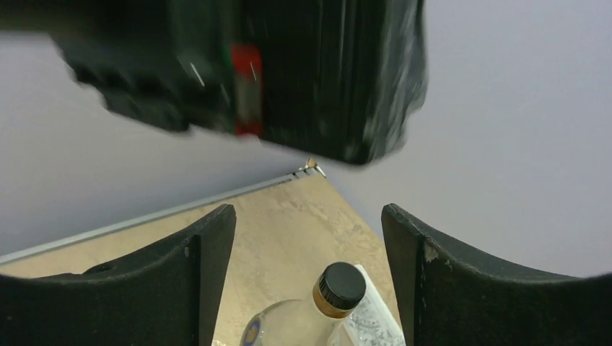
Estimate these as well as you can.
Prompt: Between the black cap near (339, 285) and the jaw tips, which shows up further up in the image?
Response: The jaw tips

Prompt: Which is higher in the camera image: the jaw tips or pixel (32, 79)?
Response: Pixel (32, 79)

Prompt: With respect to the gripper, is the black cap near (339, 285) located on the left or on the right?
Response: Right

